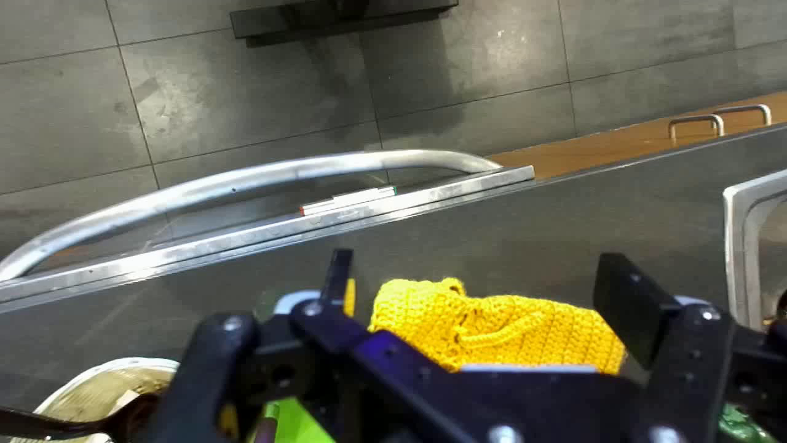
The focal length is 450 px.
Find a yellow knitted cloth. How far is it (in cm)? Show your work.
Position in the image: (522, 347)
Edges: (373, 306), (622, 362)
Span in pixels = √((622 − 373)² + (362 − 306)²) = 255 px
Physical span ≈ 25.0 cm
Distance = focal length × physical span / span in pixels = 450 × 25.0 / 255 = 44.1 cm
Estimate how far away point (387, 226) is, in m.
0.43
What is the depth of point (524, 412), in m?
0.08
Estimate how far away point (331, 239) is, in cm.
42.3
